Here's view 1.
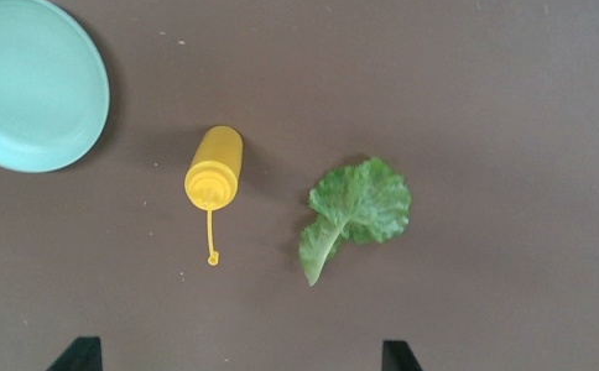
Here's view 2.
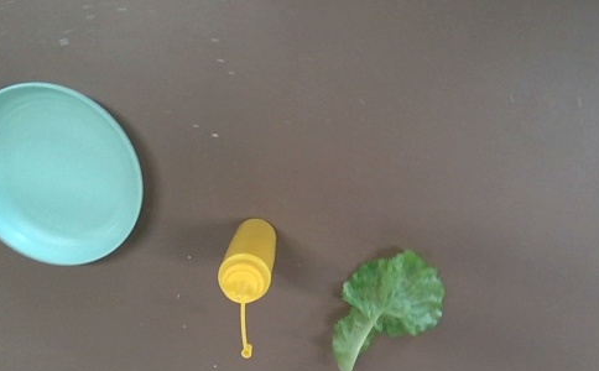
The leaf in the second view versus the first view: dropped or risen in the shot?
dropped
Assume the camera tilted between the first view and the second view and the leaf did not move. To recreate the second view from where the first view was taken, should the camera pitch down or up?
up
